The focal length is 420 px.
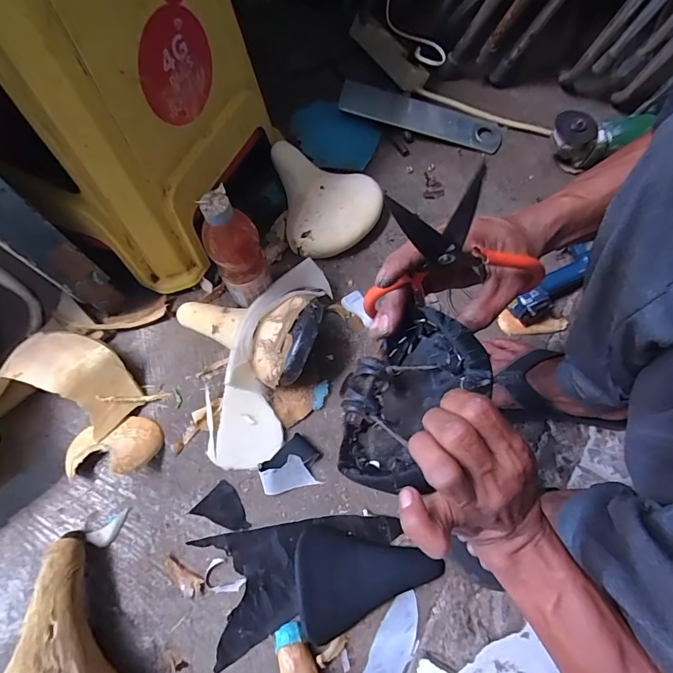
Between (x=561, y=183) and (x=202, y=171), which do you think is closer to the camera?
(x=202, y=171)

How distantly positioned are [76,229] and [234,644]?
1.858 ft

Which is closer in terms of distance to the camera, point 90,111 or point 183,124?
point 90,111

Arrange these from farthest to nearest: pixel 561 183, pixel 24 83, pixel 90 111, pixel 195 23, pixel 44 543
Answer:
1. pixel 561 183
2. pixel 44 543
3. pixel 195 23
4. pixel 90 111
5. pixel 24 83

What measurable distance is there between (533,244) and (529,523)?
0.210 metres

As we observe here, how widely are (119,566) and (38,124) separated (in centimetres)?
52.0

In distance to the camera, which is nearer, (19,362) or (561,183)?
(19,362)

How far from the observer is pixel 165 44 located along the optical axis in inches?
18.13

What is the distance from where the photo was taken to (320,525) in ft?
1.791

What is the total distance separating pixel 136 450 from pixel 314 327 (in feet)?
0.944

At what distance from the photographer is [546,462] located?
1.898 feet

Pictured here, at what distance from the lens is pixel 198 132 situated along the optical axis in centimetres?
55.1

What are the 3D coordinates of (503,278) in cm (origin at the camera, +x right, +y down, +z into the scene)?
(12.5, -4.3, 31.2)

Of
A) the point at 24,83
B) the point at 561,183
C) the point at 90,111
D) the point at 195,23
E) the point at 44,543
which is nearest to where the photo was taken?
the point at 24,83

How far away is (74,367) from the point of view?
547 millimetres

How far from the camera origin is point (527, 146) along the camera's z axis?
79.3cm

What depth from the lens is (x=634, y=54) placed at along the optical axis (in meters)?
0.732

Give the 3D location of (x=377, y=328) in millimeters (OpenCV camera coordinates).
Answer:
(32, -6, 325)

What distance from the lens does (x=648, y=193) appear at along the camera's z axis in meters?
0.287

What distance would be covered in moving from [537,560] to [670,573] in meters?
0.086

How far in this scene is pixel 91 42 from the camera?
1.282 feet

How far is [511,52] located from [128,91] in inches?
27.76

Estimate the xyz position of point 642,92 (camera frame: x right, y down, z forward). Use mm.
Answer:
(571, -454, 777)
